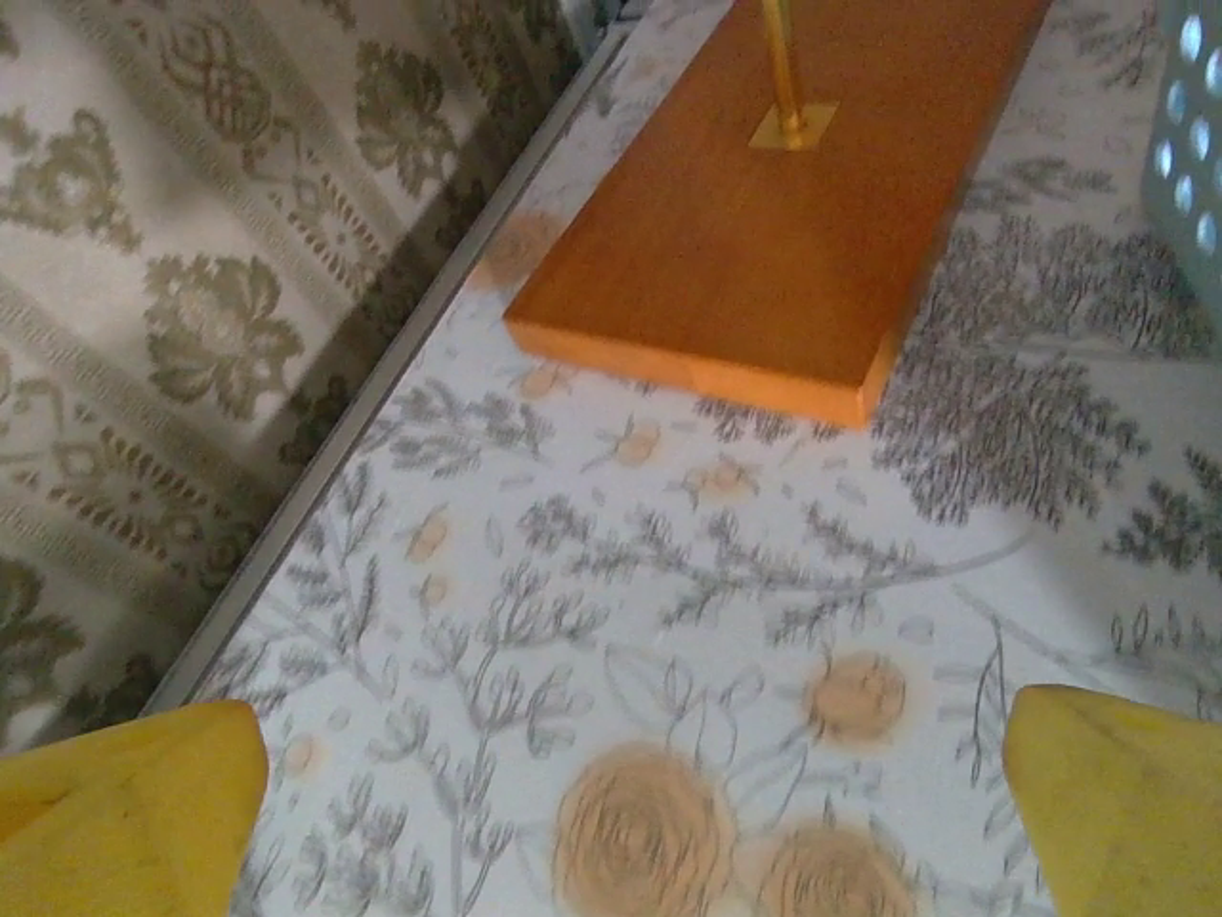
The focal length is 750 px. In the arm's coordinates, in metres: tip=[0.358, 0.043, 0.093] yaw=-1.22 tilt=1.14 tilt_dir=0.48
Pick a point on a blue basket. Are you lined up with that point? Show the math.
Blue basket: pixel (1180, 176)
Where the gripper would land if it went straight down: (736, 849)
Gap right in the image ≈ 0.129 m
Gap up in the image ≈ 0.133 m
Image right, in the arm's axes = (cos(yaw), sin(yaw)) = (cos(-1.22), sin(-1.22)) = (0.344, -0.939)
Image up, in the arm's axes = (-sin(yaw), cos(yaw)) = (0.939, 0.344)
Move = gap right · image right + gap up · image up = 0.129 · (0.344, -0.939) + 0.133 · (0.939, 0.344) = (0.169, -0.075) m
New position = tip + move = (0.358, 0.043) + (0.169, -0.075) = (0.527, -0.032) m
Length of the move = √(0.169² + (-0.075)²) = 0.185 m
Lined up (within 0.02 m)? 0.185 ≥ 0.02, so no
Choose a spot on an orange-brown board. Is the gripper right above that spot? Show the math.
Orange-brown board: pixel (728, 268)
Where the gripper would land if it went straight down: (736, 849)
Gap right in the image ≈ 0.017 m
Gap up in the image ≈ 0.152 m
Image right, in the arm's axes = (cos(yaw), sin(yaw)) = (cos(-1.22), sin(-1.22)) = (0.344, -0.939)
Image up, in the arm's axes = (-sin(yaw), cos(yaw)) = (0.939, 0.344)
Move = gap right · image right + gap up · image up = 0.017 · (0.344, -0.939) + 0.152 · (0.939, 0.344) = (0.149, 0.036) m
New position = tip + move = (0.358, 0.043) + (0.149, 0.036) = (0.507, 0.079) m
Length of the move = √(0.149² + 0.036²) = 0.153 m
Lined up (within 0.02 m)? 0.153 ≥ 0.02, so no
